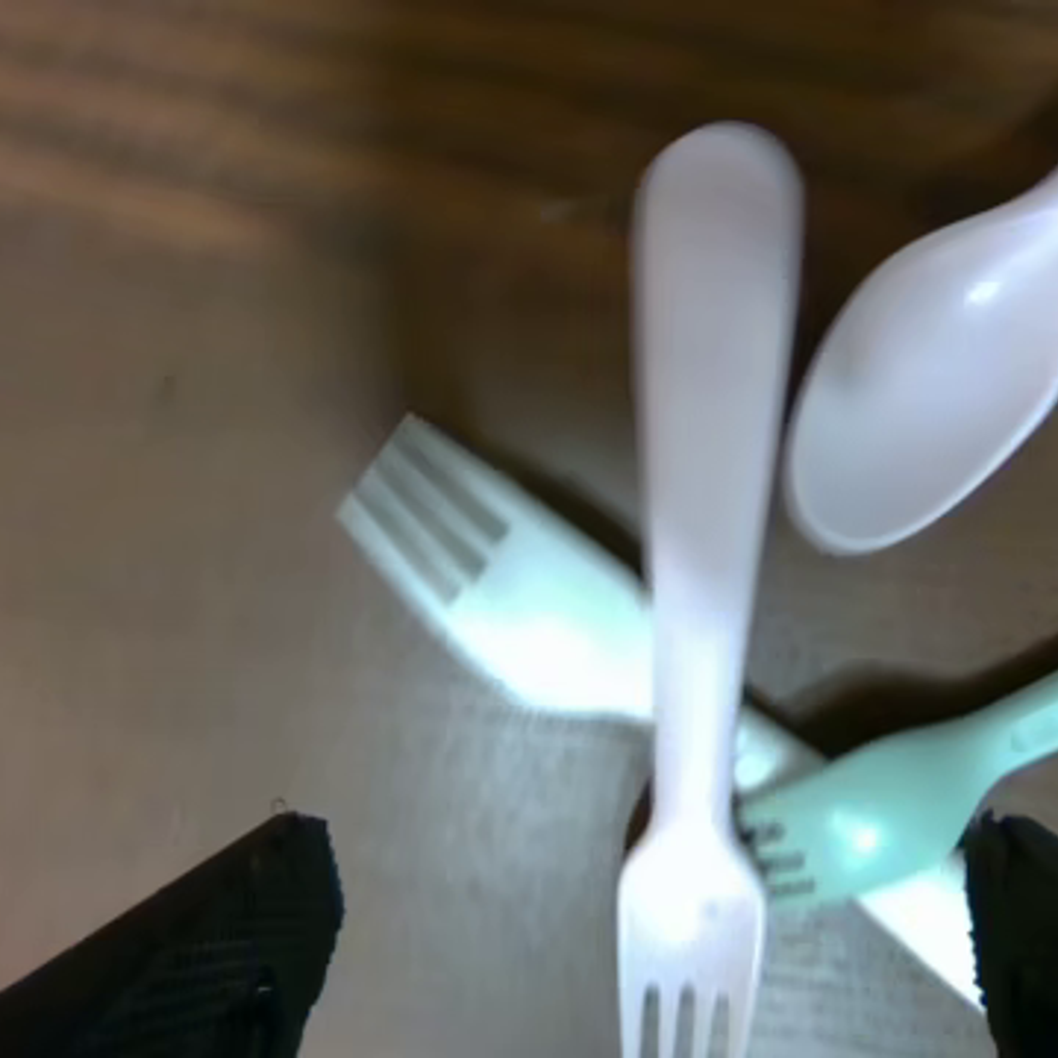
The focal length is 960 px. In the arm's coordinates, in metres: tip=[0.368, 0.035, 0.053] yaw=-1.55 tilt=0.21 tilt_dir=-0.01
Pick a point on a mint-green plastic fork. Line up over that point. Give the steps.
Mint-green plastic fork: pixel (853, 827)
Going straight down, the gripper lands at: (631, 662)
Gap right in the image ≈ 0.035 m
Gap up in the image ≈ -0.026 m
Image right, in the arm's axes = (cos(yaw), sin(yaw)) = (cos(-1.55), sin(-1.55)) = (0.021, -1.000)
Image up, in the arm's axes = (-sin(yaw), cos(yaw)) = (1.000, 0.021)
Move = gap right × image right + gap up × image up = 0.035 × (0.021, -1.000) + (-0.026) × (1.000, 0.021) = (-0.025, -0.036) m
Target = tip + move = (0.368, 0.035) + (-0.025, -0.036) = (0.343, -0.001) m
Distance to move = √((-0.025)² + (-0.036)²) = 0.044 m
Already lined up (within 0.02 m)? 0.044 ≥ 0.02, so no
